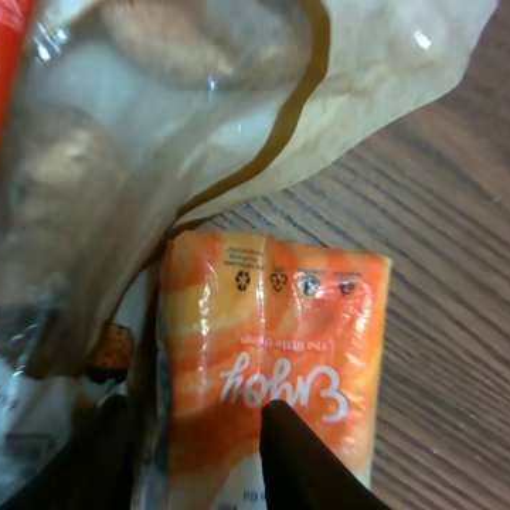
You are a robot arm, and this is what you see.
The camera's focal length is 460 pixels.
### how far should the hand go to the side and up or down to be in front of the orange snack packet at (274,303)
right: 16 millimeters, up: 19 millimeters

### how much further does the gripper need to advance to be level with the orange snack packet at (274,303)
about 16 millimeters

